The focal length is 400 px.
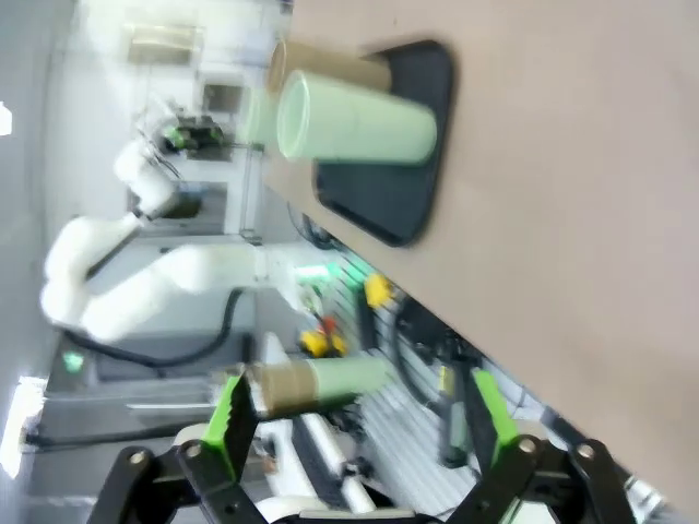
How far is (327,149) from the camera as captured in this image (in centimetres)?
37.7

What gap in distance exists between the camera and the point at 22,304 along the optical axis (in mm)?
2759

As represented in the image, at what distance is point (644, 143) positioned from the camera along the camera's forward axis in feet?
0.722

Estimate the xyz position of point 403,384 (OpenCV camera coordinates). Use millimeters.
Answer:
(93, 216, 740)

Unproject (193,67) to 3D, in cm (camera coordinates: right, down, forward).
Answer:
(-167.7, -213.9, 351.1)

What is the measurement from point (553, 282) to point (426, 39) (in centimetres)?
31.5

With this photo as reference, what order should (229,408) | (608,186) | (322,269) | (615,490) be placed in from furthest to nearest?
1. (322,269)
2. (608,186)
3. (229,408)
4. (615,490)

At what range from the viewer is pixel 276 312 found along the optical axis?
3.876m

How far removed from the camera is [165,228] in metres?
4.024

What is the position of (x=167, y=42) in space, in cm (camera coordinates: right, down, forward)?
(-194.2, -239.1, 330.3)

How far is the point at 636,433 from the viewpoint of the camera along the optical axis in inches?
8.95

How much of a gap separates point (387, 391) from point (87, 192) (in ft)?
13.178

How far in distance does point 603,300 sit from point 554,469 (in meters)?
0.224

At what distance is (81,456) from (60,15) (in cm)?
428.2

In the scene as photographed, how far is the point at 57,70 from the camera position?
2.864 metres

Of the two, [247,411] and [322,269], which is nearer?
[247,411]

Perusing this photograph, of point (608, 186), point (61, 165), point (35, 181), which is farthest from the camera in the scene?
point (61, 165)

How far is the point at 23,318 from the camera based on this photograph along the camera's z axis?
2.783 m

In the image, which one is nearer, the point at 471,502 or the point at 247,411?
the point at 471,502

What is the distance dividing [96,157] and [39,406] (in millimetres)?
2527

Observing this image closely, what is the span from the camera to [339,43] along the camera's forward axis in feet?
2.138

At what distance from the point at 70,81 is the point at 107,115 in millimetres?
610

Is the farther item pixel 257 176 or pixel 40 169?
pixel 257 176
